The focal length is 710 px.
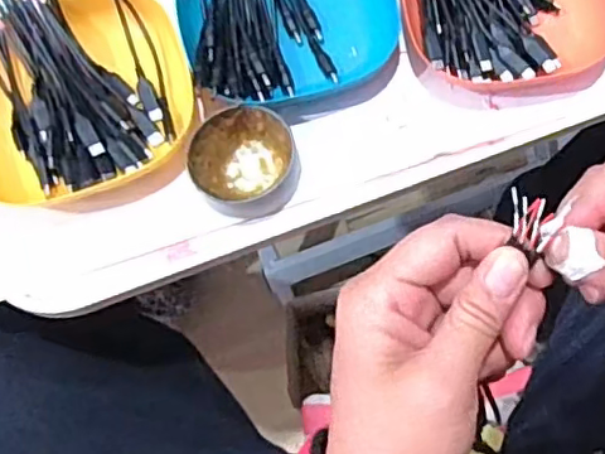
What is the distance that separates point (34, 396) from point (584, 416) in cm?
34.7

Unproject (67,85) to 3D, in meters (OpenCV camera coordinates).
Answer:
(-0.142, -0.092, 0.481)

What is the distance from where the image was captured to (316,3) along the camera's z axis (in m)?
0.492

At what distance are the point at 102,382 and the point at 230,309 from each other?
0.481m

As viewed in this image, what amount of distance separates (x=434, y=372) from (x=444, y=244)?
0.155 feet

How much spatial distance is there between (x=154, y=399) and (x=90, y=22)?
0.833ft

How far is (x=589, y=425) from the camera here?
1.521 ft

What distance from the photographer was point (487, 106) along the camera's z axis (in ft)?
1.488

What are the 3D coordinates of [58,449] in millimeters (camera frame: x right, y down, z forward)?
(-138, 129, 482)

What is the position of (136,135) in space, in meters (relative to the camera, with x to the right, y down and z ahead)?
(-0.098, -0.059, 0.471)

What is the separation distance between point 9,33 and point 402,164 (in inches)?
10.35

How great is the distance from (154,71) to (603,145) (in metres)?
0.354

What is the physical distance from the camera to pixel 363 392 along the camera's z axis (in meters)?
0.263

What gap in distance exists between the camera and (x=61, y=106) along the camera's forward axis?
0.478 metres

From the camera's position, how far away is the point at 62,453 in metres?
0.482

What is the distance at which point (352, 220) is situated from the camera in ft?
3.261

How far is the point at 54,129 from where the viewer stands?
474 millimetres

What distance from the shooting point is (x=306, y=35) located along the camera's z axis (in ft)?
1.585
